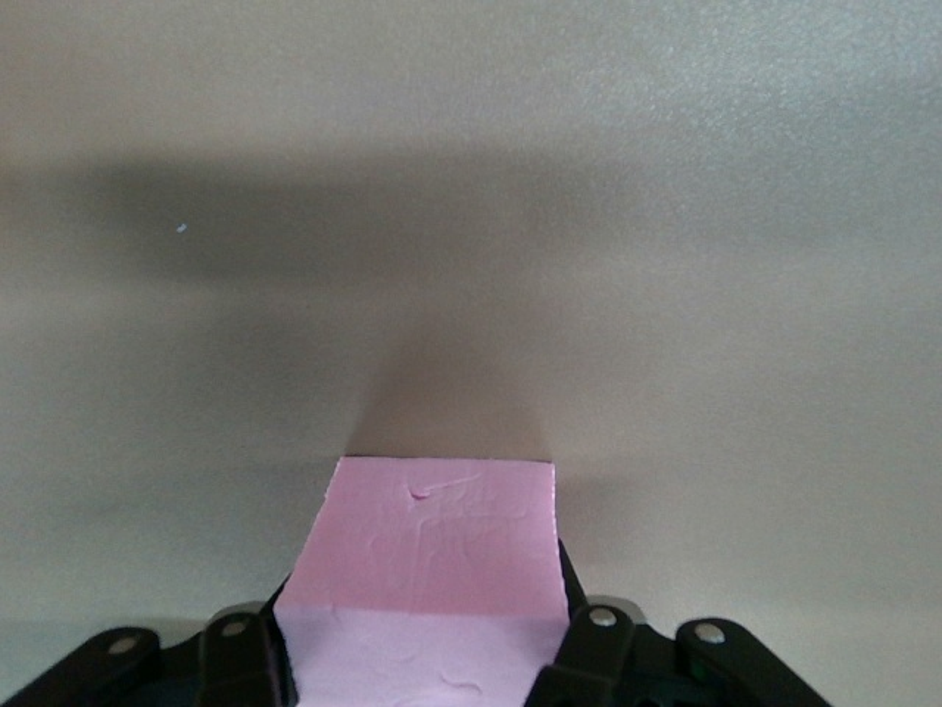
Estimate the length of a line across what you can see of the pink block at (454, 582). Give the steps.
True size ≈ 5.8 cm
Edge pixels: (287, 582), (561, 582)
Size in pixels = 561 − 287 = 274 px
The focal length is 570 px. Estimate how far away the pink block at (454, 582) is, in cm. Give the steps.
Depth = focal length × true size ÷ size in pixels = 570 × 5.8 ÷ 274 = 12.1 cm
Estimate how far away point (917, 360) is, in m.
0.14
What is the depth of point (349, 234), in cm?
14.5
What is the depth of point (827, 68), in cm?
12.2
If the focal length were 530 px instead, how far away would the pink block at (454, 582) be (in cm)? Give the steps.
Depth = focal length × true size ÷ size in pixels = 530 × 5.8 ÷ 274 = 11.2 cm
